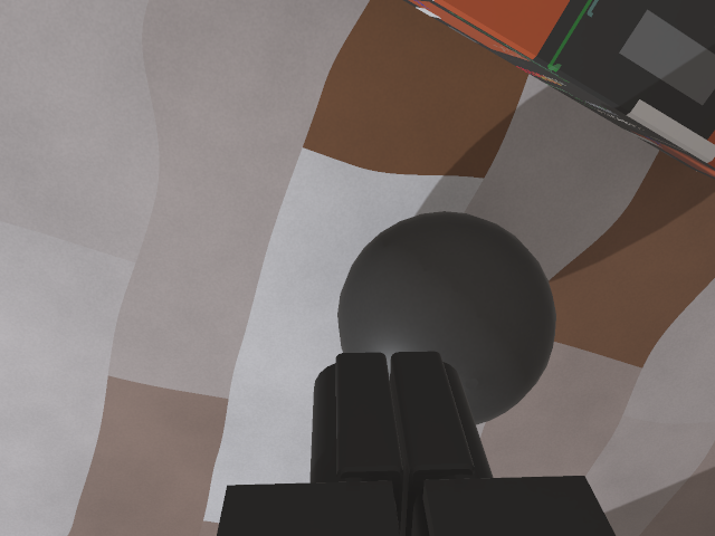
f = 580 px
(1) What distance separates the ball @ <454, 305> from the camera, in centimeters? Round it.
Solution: 13 centimeters from the camera.
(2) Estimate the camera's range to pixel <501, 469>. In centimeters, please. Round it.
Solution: Looks like 22 centimeters.
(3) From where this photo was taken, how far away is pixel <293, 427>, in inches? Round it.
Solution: Around 8 inches.
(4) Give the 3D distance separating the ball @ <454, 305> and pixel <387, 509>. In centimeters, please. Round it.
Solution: They're about 6 centimeters apart.
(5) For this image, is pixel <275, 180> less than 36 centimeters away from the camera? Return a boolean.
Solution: true
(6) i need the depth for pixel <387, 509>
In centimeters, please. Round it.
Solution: The camera is 8 centimeters from pixel <387, 509>.
